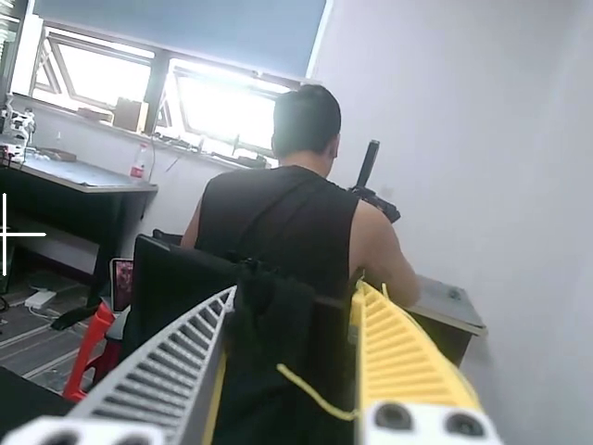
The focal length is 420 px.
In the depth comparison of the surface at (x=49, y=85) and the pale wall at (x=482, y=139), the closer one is the pale wall at (x=482, y=139).
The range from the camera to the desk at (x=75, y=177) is 2.2 metres.
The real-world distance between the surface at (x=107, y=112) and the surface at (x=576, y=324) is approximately 2.8 metres.
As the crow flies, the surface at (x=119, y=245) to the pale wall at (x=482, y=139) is 2.3 metres.
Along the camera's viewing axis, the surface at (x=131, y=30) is 2.7 metres out.
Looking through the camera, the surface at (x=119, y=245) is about 2.9 metres away.
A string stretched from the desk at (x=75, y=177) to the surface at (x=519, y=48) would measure 2.3 metres.
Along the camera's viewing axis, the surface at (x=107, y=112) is 2.8 metres out.
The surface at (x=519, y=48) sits 2.1 metres from the camera.
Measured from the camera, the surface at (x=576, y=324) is 1.4 metres away.
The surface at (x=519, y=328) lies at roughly 1.7 metres from the camera.
